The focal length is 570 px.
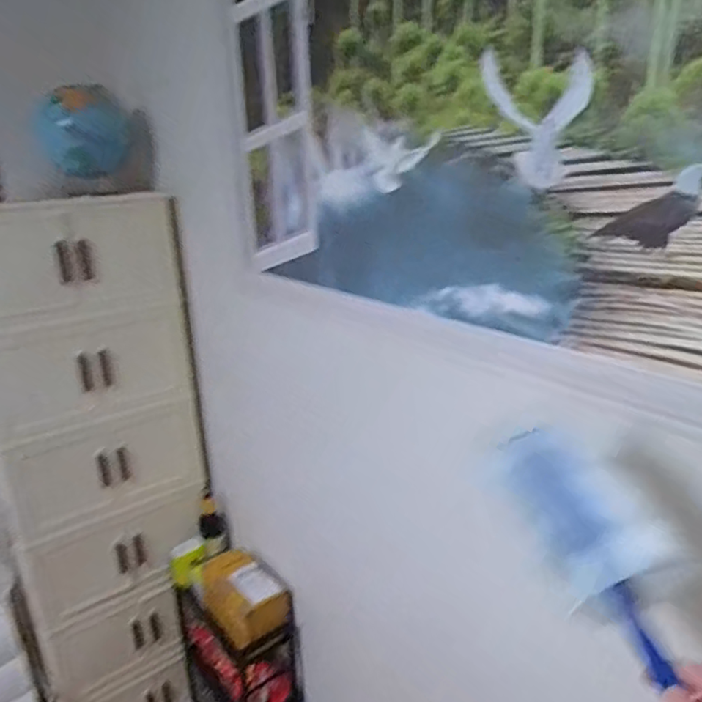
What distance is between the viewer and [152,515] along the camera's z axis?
1.39m

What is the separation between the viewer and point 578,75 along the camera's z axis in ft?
1.73

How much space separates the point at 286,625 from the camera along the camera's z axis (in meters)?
1.24

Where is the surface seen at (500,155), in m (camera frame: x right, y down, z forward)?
(0.161, -0.210, 0.610)

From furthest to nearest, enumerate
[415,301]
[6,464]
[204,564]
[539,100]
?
[204,564] > [6,464] > [415,301] > [539,100]

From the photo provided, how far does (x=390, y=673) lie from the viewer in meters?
1.31

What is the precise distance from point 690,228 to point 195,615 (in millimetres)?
1467

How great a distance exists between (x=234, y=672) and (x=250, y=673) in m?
0.07

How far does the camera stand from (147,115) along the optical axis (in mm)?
1413

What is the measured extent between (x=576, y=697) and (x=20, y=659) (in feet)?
4.08

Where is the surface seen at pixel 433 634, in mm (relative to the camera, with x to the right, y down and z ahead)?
(192, 662, 1322)

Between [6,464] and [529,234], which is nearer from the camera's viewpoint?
[529,234]

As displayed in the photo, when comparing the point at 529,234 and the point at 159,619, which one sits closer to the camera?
the point at 529,234

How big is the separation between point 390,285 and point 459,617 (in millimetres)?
884

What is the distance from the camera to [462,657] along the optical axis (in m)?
1.28

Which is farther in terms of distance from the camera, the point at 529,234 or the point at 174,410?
the point at 174,410

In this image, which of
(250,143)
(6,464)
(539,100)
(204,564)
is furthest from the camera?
(204,564)

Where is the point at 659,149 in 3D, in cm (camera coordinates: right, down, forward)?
(26.5, -17.3, 48.8)

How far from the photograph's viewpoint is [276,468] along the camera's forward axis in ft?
4.89

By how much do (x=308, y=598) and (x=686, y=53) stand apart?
4.418ft

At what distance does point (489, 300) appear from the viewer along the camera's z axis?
67.6 centimetres

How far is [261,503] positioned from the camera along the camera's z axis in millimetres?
1475

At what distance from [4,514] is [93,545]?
208 millimetres
